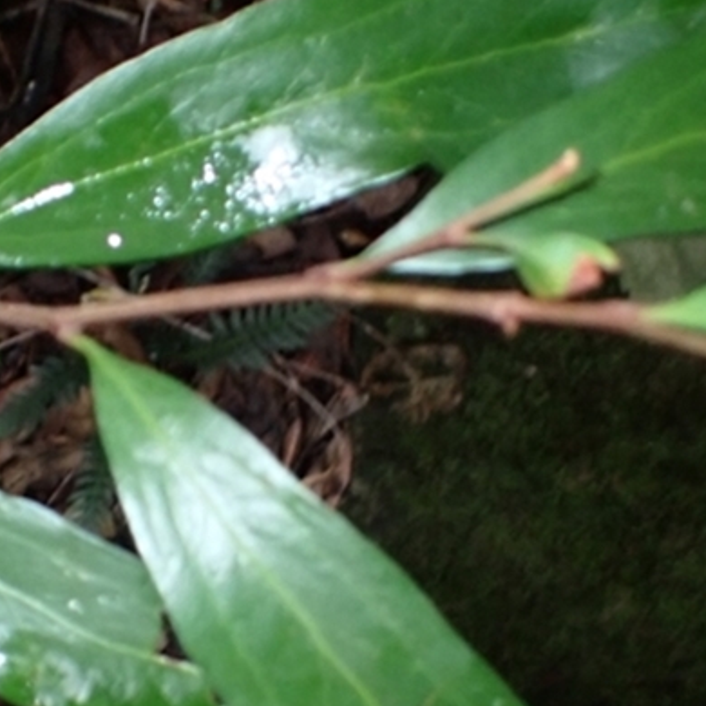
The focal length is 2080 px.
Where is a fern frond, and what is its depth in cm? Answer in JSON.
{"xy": [247, 335], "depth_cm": 74.0}
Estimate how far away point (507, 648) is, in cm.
76.3
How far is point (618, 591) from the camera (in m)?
0.753
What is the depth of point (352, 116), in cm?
49.9
